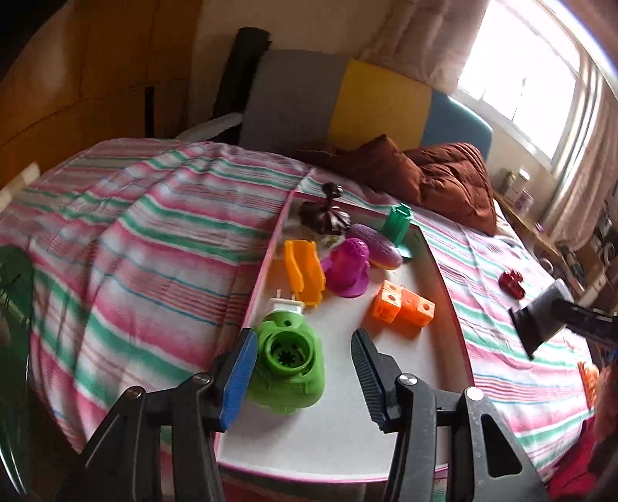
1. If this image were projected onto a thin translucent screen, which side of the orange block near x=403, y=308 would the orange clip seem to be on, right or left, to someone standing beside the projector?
left
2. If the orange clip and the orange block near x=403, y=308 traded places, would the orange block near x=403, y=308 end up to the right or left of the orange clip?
left
